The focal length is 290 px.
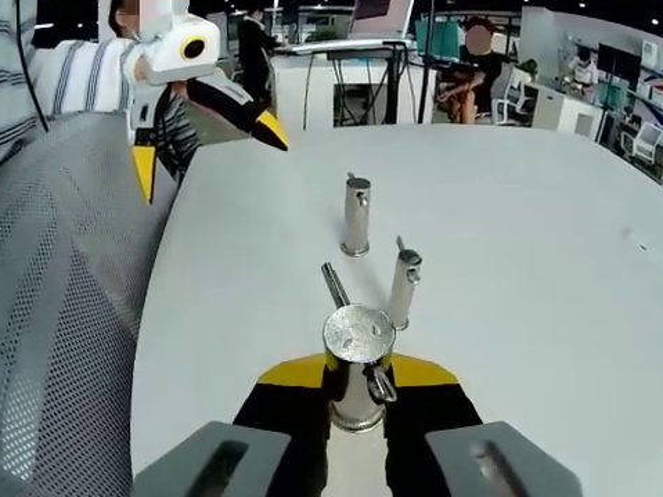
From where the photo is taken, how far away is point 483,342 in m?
0.179

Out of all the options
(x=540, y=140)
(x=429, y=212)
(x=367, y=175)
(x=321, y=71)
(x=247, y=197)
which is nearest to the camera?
(x=429, y=212)

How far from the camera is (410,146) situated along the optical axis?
0.459m

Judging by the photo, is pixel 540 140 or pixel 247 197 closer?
pixel 247 197

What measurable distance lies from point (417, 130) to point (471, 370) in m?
0.485

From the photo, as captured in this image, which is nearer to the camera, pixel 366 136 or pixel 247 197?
pixel 247 197

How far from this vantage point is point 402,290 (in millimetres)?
166

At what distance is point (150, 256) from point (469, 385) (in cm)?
32.4

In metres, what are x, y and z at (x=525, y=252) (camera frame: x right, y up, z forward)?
(0.193, -0.007, 0.249)

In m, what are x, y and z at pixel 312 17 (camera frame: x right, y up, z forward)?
(-0.388, 4.028, 3.972)

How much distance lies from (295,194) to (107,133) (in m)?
0.250

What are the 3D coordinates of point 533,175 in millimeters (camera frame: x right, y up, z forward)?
(334, 116, 392)

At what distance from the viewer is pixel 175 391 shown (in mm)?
153

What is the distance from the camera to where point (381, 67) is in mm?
1668

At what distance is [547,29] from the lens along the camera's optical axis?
3.142 metres

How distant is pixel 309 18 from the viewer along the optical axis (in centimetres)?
397.8

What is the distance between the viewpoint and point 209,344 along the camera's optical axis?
18.4cm

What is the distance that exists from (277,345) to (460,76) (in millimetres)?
2266

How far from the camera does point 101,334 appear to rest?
0.183 metres

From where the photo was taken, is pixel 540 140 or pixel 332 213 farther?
pixel 540 140

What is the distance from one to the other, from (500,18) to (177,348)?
6.816m

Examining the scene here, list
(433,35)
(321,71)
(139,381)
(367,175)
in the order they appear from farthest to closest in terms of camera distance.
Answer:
(321,71) → (433,35) → (367,175) → (139,381)

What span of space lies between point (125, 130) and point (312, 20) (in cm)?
533.8
